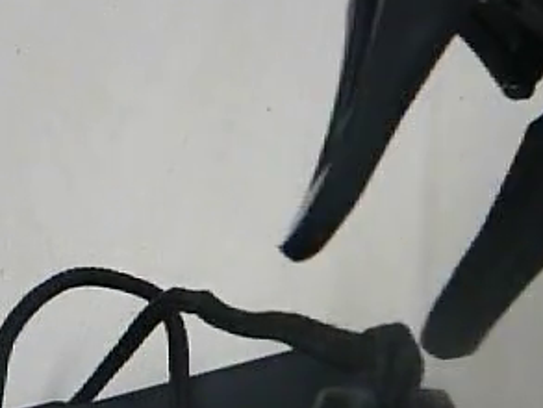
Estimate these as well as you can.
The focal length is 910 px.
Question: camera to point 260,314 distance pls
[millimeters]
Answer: I'd estimate 415mm.

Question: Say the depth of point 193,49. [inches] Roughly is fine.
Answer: Depth: 22in.

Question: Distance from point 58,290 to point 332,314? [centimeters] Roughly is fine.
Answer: Around 12cm.

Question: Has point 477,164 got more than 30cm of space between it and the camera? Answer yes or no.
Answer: Yes.

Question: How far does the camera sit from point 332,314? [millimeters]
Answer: Estimated at 432mm.

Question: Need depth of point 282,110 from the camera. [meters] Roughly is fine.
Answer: Point 282,110 sits about 0.53m away.

